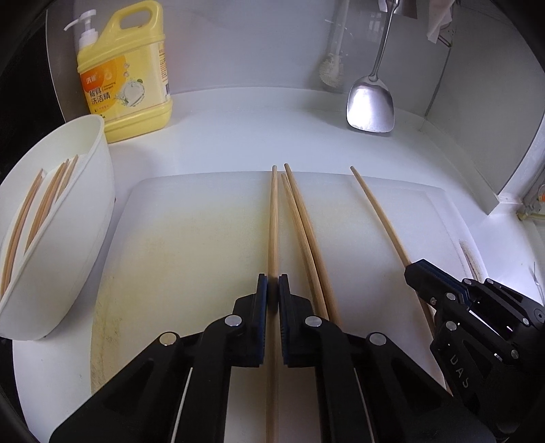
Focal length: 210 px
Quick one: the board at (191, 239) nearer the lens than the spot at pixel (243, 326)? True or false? False.
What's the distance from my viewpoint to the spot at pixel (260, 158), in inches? 9.0in.
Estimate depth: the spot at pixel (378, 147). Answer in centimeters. 28.1cm.
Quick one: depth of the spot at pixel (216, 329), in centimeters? 7.1cm.
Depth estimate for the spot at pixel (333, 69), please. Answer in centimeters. 26.9cm.
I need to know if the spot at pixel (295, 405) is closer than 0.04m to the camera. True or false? False.
